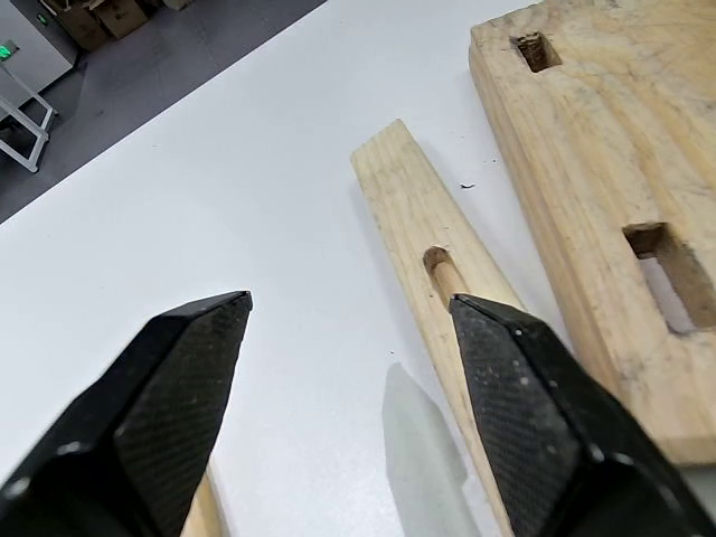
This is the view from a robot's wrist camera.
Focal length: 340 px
camera depth of the leg at pixel (436, 252) ... 145 millimetres
the spot at (647, 141) range from camera ... 127 millimetres
range to the spot at (637, 125) ... 132 millimetres
the leg at pixel (436, 252) to the spot at (427, 382) straight line ... 54 millimetres
dist the spot at (374, 148) to the spot at (637, 125) ... 116 millimetres
